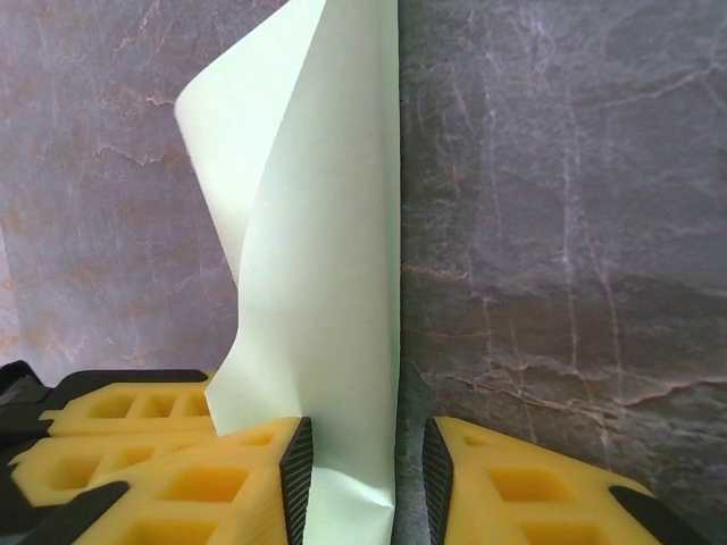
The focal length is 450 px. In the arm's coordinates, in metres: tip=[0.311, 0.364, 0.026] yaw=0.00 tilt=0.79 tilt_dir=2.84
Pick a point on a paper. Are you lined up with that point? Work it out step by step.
Paper: pixel (331, 226)
Spot straight below the gripper: (383, 427)
Error right in the image ≈ -0.009 m
Error up in the image ≈ 0.043 m
Image right, in the arm's axes = (cos(yaw), sin(yaw)) = (cos(0.00), sin(0.00)) = (1.000, 0.000)
Image up, in the arm's axes = (-sin(yaw), cos(yaw)) = (0.000, 1.000)
Move = error right * image right + error up * image up = -0.009 * (1.000, 0.000) + 0.043 * (0.000, 1.000) = (-0.009, 0.043) m
Goal = tip + move = (0.311, 0.364) + (-0.009, 0.043) = (0.302, 0.407) m
Length of the move = sqrt((-0.009)^2 + 0.043^2) = 0.044 m
Lined up (within 0.02 m)? 0.044 >= 0.02, so no
